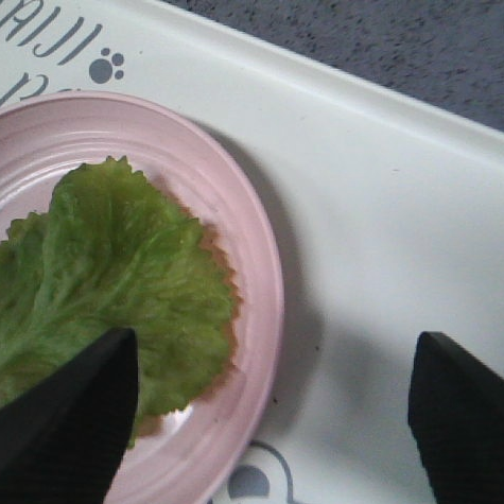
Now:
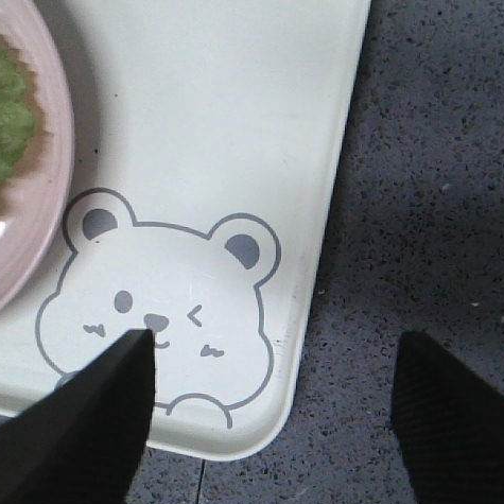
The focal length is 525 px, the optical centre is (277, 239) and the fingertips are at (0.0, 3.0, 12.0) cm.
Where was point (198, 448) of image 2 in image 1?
out of view
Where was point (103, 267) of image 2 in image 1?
out of view
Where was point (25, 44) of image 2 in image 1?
[244, 268]
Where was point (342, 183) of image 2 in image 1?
out of view
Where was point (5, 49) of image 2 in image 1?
[223, 269]
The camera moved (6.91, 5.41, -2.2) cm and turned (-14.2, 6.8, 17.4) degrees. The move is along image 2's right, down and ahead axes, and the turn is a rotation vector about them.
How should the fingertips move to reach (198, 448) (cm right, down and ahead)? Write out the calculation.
Match in image 1: out of view, so can't triangulate
Depth by eye ~ 24.3 cm
Right of the camera = (x - centre x) * depth / focal length = (198 - 277) * 24.3 / 525 = -3.7 cm
Down from the camera = (y - centre y) * depth / focal length = (448 - 239) * 24.3 / 525 = 9.7 cm
From the fingertips = (right, down, depth) - fingertips = (-3.7, 9.7, 24.3) - (0.0, 3.0, 12.0) = (-3.7, 6.7, 12.3) cm
Between the fingers? no
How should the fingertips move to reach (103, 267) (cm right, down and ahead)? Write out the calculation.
Match in image 1: out of view, so can't triangulate
Depth by eye ~ 24.9 cm
Right of the camera = (x - centre x) * depth / focal length = (103 - 277) * 24.9 / 525 = -8.3 cm
Down from the camera = (y - centre y) * depth / focal length = (267 - 239) * 24.9 / 525 = 1.3 cm
From the fingertips = (right, down, depth) - fingertips = (-8.3, 1.3, 24.9) - (0.0, 3.0, 12.0) = (-8.3, -1.7, 12.9) cm
Between the fingers? no
